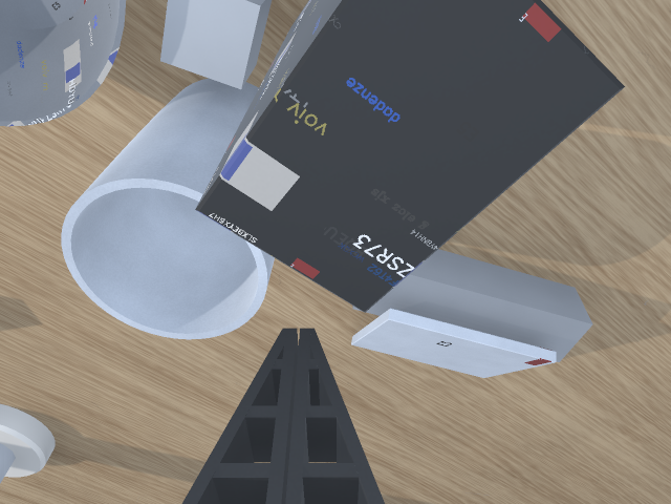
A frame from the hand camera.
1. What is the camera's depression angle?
around 53°
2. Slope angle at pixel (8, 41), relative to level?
around 53°
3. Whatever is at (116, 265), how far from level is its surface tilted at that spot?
around 90°
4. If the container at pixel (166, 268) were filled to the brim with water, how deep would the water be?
around 10.2 centimeters
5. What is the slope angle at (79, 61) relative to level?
around 56°
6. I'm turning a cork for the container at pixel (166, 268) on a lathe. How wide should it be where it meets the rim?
around 6.8 centimeters
